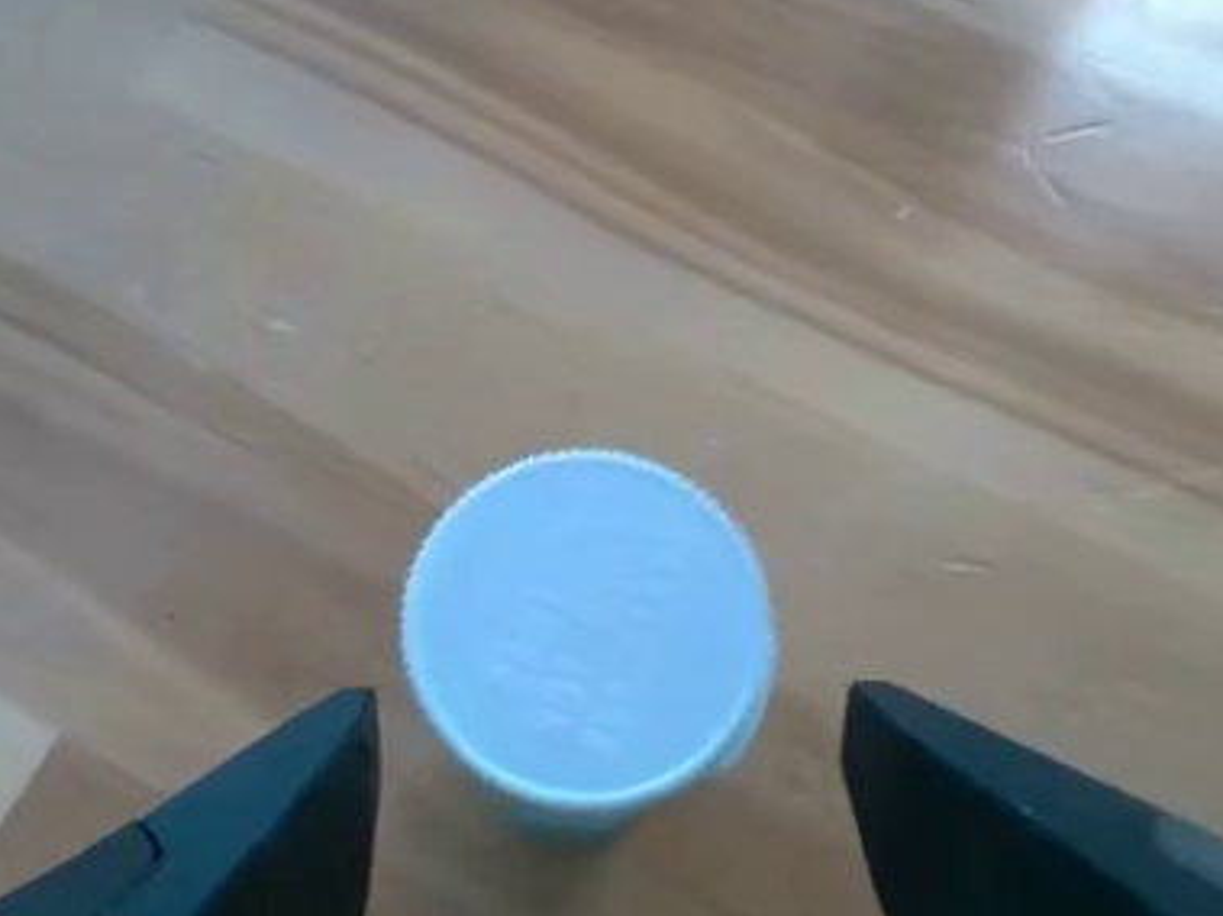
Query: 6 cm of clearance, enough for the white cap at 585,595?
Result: yes
